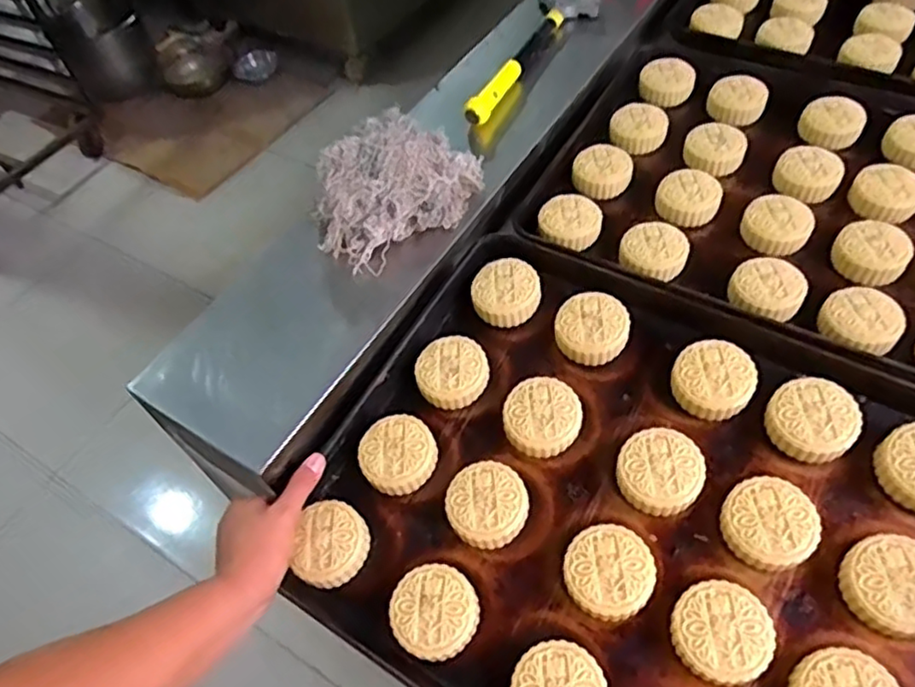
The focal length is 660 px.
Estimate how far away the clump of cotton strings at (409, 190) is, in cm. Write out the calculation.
Endpoints: (318, 248), (471, 153)
Actual size ~ 19.8 cm
Size in pixels = sqrt((471 - 318)**2 + (248 - 153)**2) = 180 px
Distance from the camera = focal length * actual size / size in pixels = 660 * 19.8 / 180 = 72.6 cm
